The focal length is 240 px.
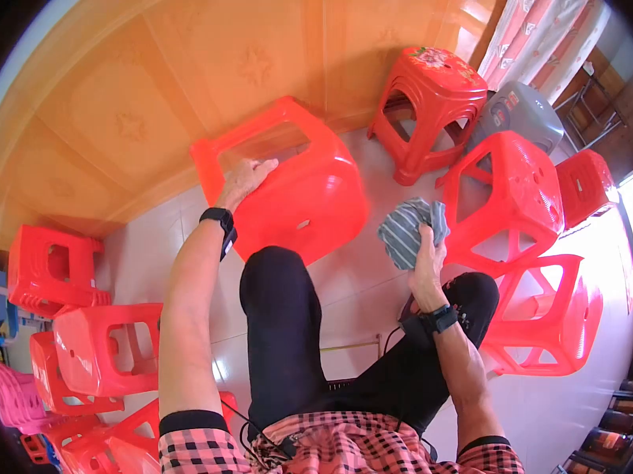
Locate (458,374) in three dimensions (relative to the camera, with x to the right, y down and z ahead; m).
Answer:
(0.226, 0.218, 0.294)

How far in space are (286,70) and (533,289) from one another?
1.300 meters

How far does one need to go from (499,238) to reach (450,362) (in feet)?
2.684

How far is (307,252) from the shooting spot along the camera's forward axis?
22.02 inches

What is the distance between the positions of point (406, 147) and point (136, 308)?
992 millimetres

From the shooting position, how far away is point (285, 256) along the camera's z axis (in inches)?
16.35

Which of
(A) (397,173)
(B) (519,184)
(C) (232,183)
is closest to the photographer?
(C) (232,183)

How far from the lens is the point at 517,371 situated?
555 millimetres

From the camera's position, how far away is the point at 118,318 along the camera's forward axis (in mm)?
453

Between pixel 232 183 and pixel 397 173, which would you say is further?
pixel 397 173

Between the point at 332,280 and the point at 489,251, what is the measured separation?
74.6 centimetres

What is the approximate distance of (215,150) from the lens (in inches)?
24.19

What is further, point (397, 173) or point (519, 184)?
point (397, 173)

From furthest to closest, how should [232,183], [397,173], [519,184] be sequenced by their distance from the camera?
1. [397,173]
2. [519,184]
3. [232,183]

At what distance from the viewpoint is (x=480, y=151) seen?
2.054 ft

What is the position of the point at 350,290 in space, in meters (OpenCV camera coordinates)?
(0.118, 0.183, 0.820)

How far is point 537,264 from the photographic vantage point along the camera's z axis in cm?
52.1

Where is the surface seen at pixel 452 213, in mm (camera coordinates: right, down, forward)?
(461, -85, 735)

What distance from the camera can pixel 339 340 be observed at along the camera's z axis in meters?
0.772

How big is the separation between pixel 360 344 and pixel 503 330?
0.493m

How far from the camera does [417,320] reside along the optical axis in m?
0.353

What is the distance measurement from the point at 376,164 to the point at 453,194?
0.393m
